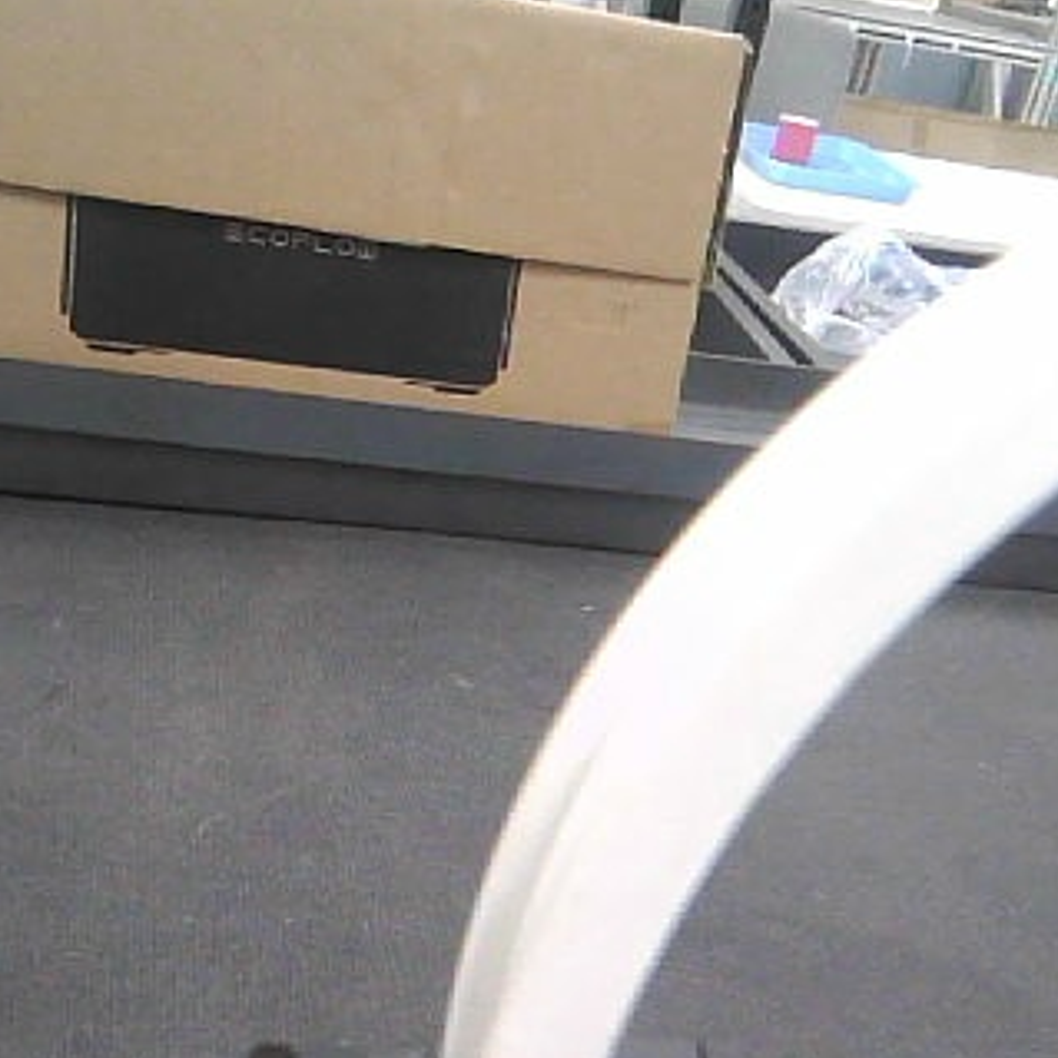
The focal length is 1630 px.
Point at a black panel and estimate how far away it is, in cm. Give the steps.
Pixel: (290, 276)
Edge pixels: (67, 268), (510, 328)
Span in pixels = √((510 - 67)² + (328 - 268)²) = 447 px
Real span ≈ 24.1 cm
Distance = focal length × real span / span in pixels = 1630 × 24.1 / 447 = 87.9 cm
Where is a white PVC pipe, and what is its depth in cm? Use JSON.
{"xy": [897, 429], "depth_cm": 8.5}
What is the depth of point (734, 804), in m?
0.09
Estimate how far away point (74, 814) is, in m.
0.66
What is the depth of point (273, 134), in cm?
84.9
